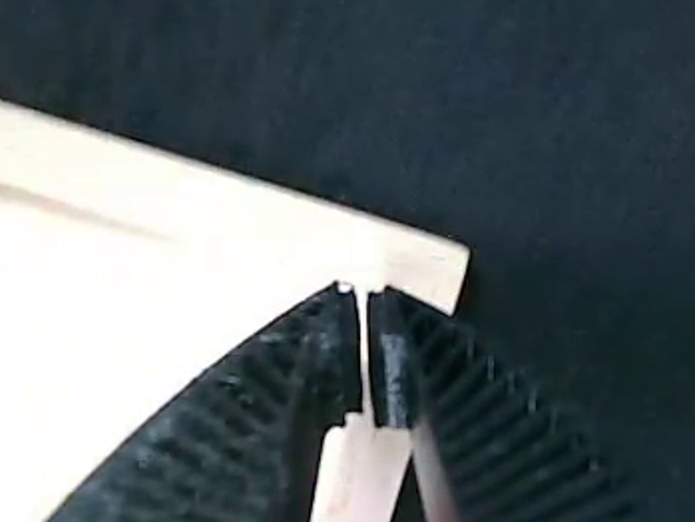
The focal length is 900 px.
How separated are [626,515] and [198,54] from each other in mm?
90

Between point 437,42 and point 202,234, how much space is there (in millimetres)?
47

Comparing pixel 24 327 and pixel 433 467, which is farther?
pixel 24 327

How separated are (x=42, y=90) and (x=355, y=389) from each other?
0.065 meters

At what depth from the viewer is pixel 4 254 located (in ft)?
0.464

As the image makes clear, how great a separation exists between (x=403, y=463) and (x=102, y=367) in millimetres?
48

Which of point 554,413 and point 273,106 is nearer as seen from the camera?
point 554,413

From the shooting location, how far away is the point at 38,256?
141 mm

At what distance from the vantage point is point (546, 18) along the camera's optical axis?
13.8 centimetres

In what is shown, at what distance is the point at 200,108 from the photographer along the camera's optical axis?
140 mm

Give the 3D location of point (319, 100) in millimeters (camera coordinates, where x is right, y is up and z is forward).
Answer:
(-4, 25, 139)

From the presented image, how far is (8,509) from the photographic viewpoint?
145 mm

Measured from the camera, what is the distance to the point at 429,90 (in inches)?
5.47

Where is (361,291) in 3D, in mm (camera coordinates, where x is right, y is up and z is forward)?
(2, -5, 140)

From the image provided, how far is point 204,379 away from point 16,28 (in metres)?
0.065

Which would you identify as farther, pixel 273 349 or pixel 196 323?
pixel 196 323

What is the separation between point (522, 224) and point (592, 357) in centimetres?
2.4

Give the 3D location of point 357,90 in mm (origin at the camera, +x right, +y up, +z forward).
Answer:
(1, 26, 139)

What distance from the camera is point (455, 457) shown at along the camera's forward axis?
0.322 feet

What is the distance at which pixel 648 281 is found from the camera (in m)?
0.141

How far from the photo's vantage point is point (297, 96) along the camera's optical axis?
13.9 cm
